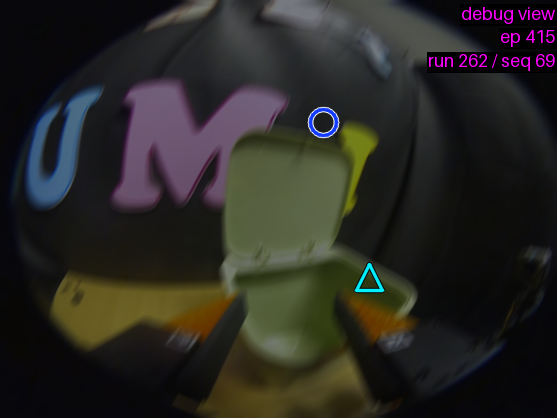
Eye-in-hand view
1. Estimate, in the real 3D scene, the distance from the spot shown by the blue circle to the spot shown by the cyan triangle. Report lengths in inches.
about 16.6 in
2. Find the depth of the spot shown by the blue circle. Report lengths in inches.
about 16.9 in
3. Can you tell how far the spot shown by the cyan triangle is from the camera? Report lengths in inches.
about 9.2 in
